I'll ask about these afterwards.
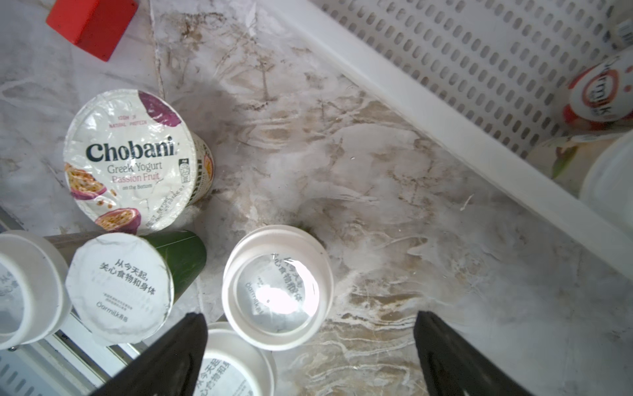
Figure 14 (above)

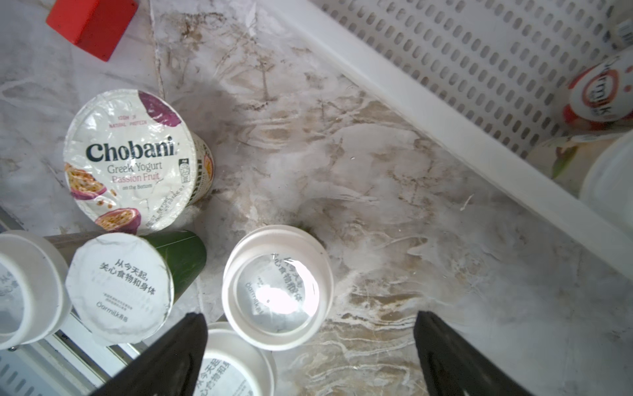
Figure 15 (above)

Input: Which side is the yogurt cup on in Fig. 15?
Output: left
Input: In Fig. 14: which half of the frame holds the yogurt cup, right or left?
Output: left
